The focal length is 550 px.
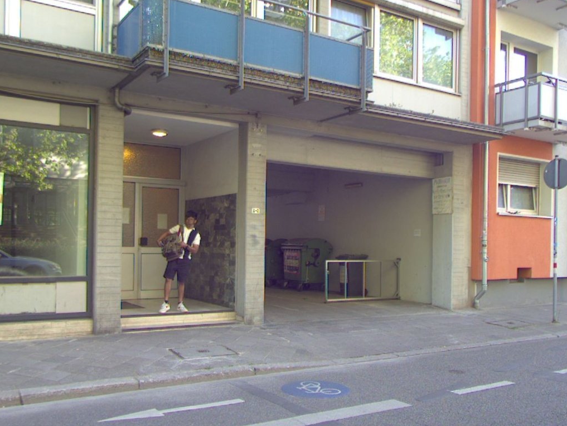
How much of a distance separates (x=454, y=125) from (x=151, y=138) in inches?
238

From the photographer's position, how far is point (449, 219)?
1241cm

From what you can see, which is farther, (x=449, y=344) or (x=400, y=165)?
(x=400, y=165)

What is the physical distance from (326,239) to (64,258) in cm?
865

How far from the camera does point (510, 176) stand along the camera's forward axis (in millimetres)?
13894

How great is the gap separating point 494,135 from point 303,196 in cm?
602

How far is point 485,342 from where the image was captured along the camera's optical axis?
8.92m

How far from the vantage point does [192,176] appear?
36.4ft

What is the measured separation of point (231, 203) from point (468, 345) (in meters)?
4.42

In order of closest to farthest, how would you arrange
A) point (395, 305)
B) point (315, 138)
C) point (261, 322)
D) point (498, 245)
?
point (261, 322) < point (315, 138) < point (395, 305) < point (498, 245)

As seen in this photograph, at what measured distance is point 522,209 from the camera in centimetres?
1423

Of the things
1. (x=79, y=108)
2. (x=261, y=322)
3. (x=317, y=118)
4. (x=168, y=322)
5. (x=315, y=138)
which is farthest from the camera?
(x=315, y=138)

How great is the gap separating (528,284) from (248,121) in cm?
870

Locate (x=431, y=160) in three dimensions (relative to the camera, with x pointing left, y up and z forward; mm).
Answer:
(-3369, 1140, 12947)

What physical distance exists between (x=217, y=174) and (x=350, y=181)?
5952mm

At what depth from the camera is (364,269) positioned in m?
14.7

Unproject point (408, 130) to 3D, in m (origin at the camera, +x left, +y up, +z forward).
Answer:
(-2.55, 1.62, 11.61)

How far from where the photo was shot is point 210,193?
34.0 ft

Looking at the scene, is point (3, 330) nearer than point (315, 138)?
Yes

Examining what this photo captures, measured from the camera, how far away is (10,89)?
7.46 m

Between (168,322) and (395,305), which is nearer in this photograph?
(168,322)

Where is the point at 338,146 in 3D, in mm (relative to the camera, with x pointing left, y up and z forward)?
(-1106, 1301, 11408)

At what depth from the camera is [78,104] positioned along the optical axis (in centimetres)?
805
